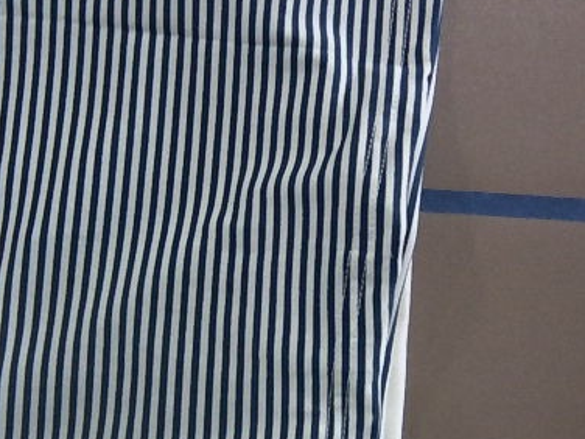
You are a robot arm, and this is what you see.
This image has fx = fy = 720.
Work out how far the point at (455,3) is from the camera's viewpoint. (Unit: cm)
Approx. 31.5cm
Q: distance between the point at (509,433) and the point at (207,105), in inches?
Approx. 7.4in
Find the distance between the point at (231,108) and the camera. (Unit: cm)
Approx. 31.2cm
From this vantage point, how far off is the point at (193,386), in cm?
Approx. 29.6cm
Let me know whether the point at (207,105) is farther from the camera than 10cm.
Yes
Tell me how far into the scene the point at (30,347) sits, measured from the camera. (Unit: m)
Approx. 0.300m
